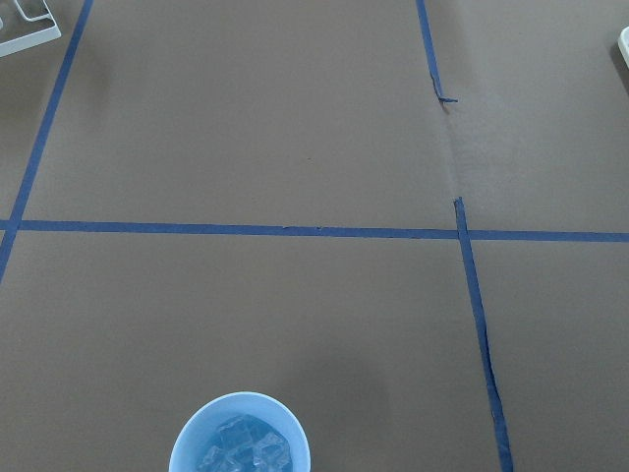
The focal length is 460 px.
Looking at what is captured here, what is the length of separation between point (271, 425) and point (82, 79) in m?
0.401

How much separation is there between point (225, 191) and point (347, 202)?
11.5cm

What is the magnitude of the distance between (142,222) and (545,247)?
369mm

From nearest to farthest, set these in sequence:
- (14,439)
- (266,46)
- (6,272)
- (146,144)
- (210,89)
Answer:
(14,439)
(6,272)
(146,144)
(210,89)
(266,46)

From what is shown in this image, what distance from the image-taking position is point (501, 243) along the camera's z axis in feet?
1.389

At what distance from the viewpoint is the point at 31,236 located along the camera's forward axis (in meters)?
0.393

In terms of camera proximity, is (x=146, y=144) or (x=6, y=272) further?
(x=146, y=144)

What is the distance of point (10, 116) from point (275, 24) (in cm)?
30.0

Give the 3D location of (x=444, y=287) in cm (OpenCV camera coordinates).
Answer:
(11.3, 4.3, 39.9)

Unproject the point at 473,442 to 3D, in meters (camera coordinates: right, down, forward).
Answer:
(0.119, 0.153, 0.343)

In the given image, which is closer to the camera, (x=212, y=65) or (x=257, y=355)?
(x=257, y=355)

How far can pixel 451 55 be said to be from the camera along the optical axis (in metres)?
0.535

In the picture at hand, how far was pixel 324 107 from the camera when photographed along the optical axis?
48.4 centimetres

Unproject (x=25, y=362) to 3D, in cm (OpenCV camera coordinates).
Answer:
(-22.0, 9.4, 34.6)

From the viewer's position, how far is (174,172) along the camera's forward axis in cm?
43.4

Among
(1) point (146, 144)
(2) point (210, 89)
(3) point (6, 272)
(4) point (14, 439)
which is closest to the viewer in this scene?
(4) point (14, 439)

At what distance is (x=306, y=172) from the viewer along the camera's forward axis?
0.444 meters

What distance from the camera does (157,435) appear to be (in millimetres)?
330

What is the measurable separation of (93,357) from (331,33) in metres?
0.425

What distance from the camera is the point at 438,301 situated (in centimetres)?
39.3

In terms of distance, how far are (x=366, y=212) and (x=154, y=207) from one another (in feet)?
0.635

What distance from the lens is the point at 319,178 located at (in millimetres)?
443

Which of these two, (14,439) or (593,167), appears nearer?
(14,439)
